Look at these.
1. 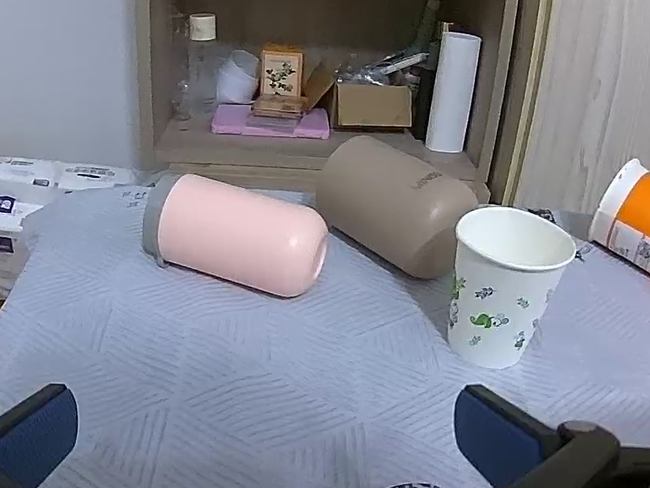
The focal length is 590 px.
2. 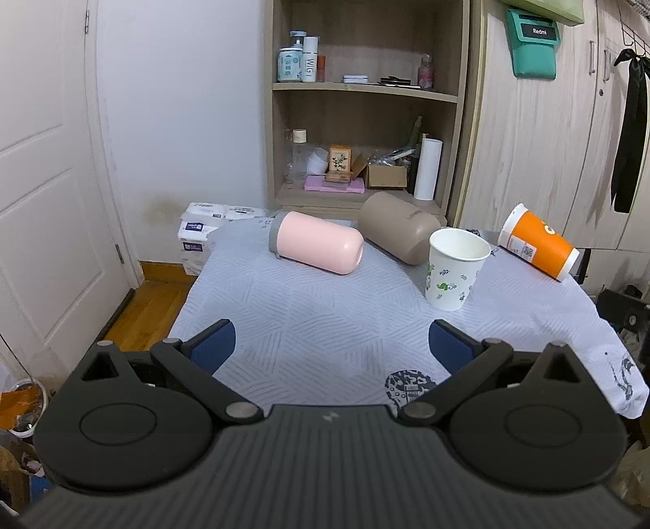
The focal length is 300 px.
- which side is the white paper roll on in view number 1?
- right
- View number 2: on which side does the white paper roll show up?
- right
